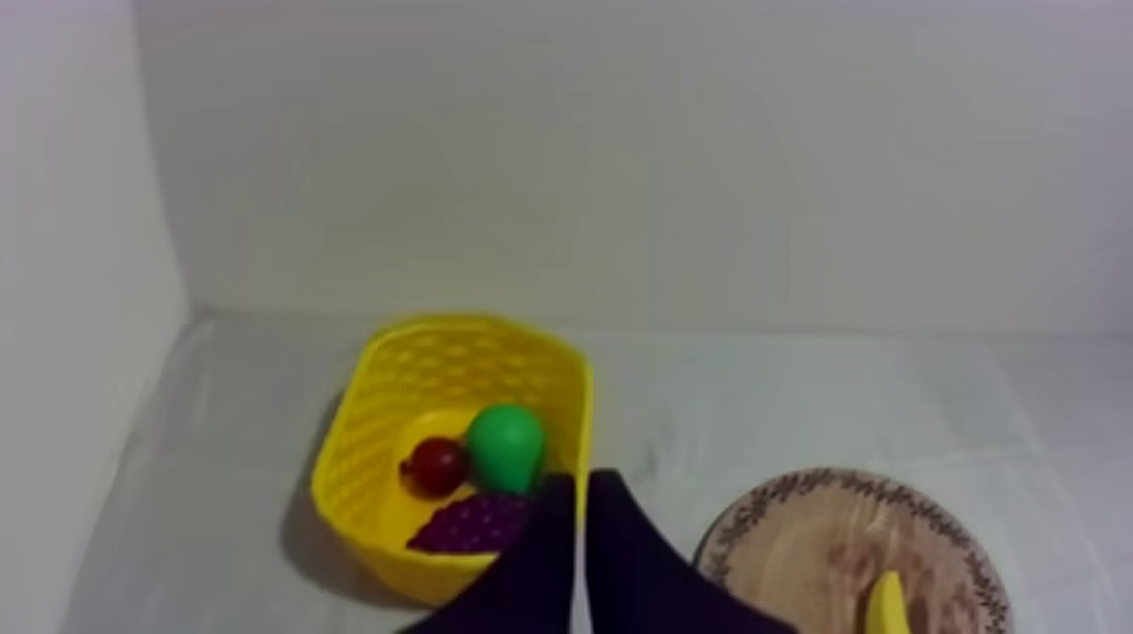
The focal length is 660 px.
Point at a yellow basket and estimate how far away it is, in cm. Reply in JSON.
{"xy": [451, 365], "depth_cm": 59.0}
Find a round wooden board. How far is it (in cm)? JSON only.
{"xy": [832, 526], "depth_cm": 57.4}
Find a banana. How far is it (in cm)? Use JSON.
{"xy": [887, 592], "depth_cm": 48.7}
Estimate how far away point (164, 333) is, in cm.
64.1
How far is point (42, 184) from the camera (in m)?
0.399
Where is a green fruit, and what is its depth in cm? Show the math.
Location: (504, 432)
Opposite edges: (497, 490), (512, 405)
Span in pixels = sqrt((512 - 497)^2 + (490 - 405)^2) = 86 px
Real span ≈ 7.5 cm
Depth = focal length * real span / span in pixels = 660 * 7.5 / 86 = 57.6 cm
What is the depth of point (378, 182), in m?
0.631
